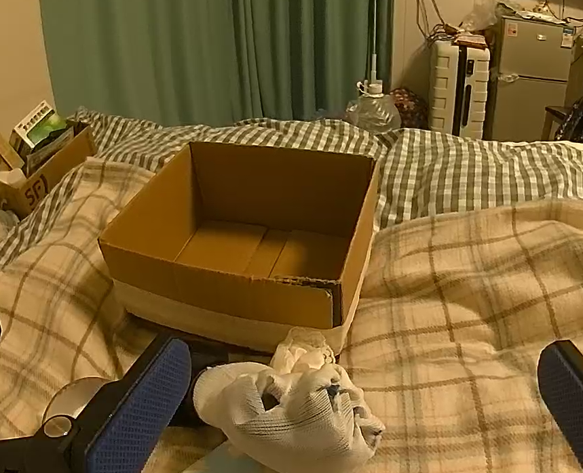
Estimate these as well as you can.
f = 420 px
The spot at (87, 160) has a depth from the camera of 52.6 centimetres.
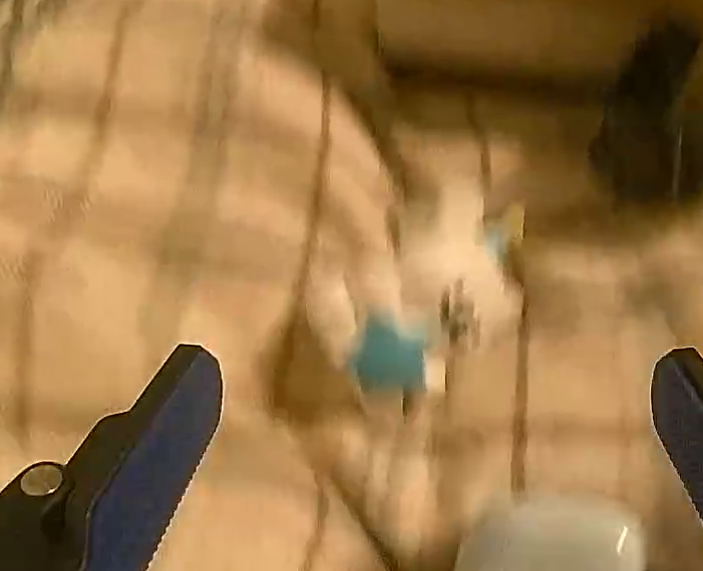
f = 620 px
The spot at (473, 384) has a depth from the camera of 20.0 centimetres.
